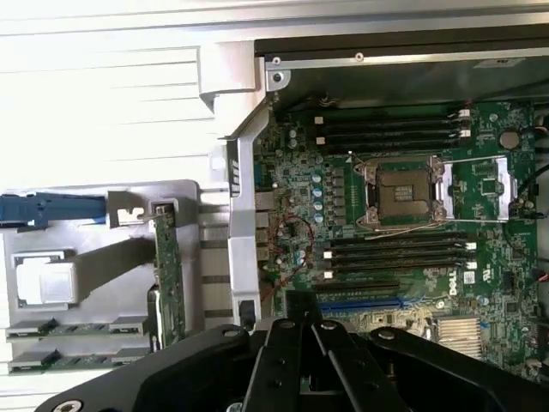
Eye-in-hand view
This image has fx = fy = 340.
The picture puts the spot at [46, 59] at a depth of 370 mm.
Along the optical axis, the motherboard at [395, 223] lies beyond the spot at [252, 209] by 133 mm.
Looking at the spot at [199, 128] and the gpu at [169, 273], the camera sits closer to the gpu at [169, 273].
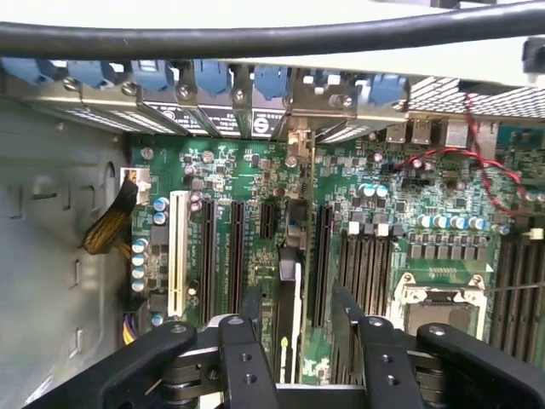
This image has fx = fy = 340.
The picture puts the gpu at [292, 264] at a depth of 172 mm.
Along the optical axis, the cpu socket at [439, 298] lies beyond the spot at [340, 140] by 55 mm.
Looking at the spot at [360, 215] and the spot at [64, 190], the camera sits closer to the spot at [64, 190].
